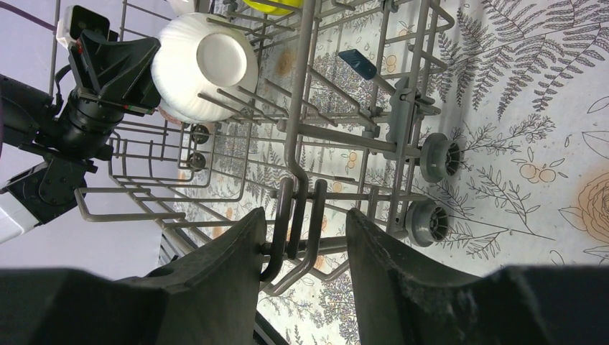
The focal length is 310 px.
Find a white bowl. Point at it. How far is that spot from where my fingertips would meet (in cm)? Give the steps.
Where the fingertips would meet: at (305, 214), depth ~ 14.9 cm
White bowl: at (204, 62), depth ~ 31.2 cm
Ahead = object depth - fingertip depth = 31.2 - 14.9 = 16.3 cm
Right of the fingertips ~ -10.3 cm
Down from the fingertips ~ -13.2 cm
Straight-line distance = sqrt(ahead**2 + right**2 + down**2) = sqrt(16.3**2 + (-10.3)**2 + (-13.2)**2) = 23.4 cm
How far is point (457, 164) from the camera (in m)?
0.222
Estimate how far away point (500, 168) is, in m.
0.207
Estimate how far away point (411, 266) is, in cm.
7.8
